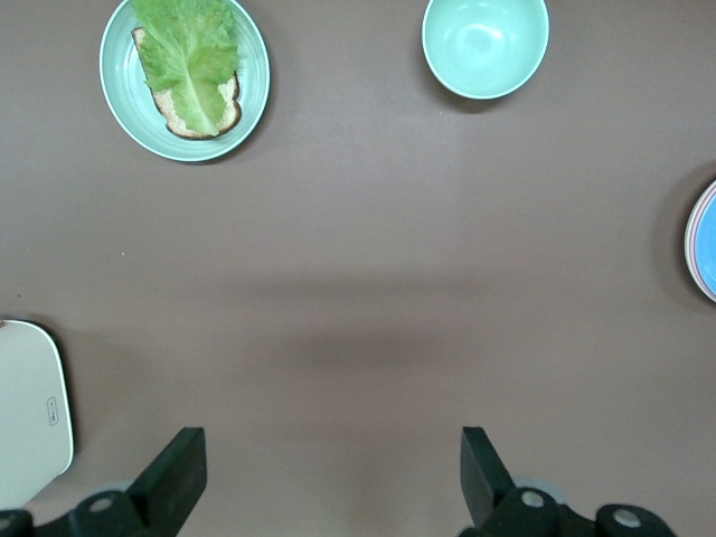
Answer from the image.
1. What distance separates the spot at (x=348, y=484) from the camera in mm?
Approximately 625 mm.
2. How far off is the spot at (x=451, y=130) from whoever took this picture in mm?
Approximately 533 mm.
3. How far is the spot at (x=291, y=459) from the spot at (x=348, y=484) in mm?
Approximately 91 mm.
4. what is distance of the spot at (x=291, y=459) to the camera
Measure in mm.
Approximately 620 mm.
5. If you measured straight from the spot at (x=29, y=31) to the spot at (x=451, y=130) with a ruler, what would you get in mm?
Approximately 528 mm.
